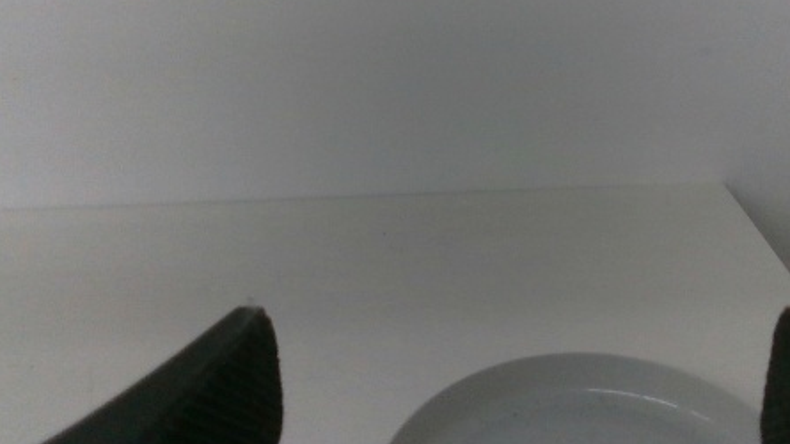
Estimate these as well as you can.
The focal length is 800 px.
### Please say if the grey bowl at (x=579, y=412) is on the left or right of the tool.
Right.

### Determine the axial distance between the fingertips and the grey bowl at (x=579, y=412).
~232 millimetres.

